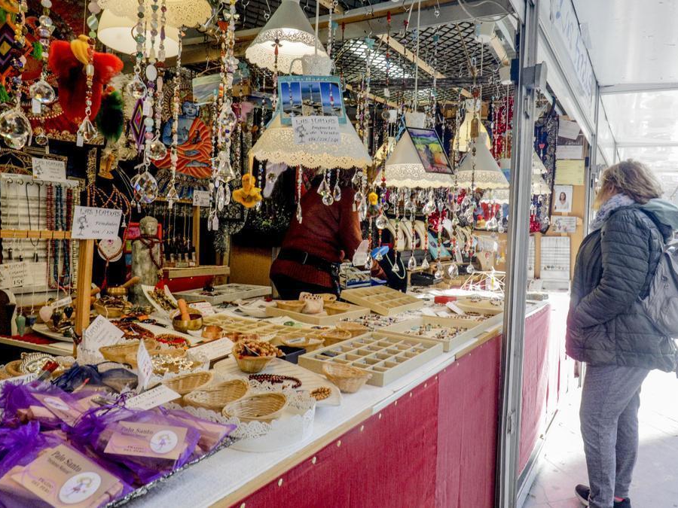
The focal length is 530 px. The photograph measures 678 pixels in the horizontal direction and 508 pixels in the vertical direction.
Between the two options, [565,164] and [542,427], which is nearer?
[542,427]

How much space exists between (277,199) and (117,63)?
2.92 metres

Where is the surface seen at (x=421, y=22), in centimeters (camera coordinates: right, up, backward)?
(42, 118, -272)

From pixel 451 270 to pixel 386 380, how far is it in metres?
2.59

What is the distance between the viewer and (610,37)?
331 cm

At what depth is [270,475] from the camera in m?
1.01

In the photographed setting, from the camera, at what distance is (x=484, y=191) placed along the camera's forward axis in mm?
4141

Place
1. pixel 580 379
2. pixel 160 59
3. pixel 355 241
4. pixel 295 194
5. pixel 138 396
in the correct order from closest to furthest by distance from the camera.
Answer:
pixel 138 396, pixel 160 59, pixel 355 241, pixel 295 194, pixel 580 379

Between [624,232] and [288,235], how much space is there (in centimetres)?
192

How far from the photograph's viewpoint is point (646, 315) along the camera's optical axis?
244 cm

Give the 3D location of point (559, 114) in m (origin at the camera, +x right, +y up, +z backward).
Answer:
(2.32, 1.47, -5.66)

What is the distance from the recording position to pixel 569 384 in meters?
4.89

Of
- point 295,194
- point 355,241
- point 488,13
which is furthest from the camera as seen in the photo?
point 295,194

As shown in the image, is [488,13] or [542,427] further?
[542,427]

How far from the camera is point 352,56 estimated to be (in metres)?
4.43

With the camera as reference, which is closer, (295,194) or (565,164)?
(295,194)

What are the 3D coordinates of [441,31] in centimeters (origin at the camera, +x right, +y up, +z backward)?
(74, 162, -386)

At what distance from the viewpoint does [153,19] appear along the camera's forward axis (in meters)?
1.35

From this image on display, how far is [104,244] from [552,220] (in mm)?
4699

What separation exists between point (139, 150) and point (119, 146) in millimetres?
2130

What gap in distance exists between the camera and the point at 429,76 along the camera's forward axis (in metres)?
4.87

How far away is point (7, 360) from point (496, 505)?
2.30 metres

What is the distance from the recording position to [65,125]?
313 cm
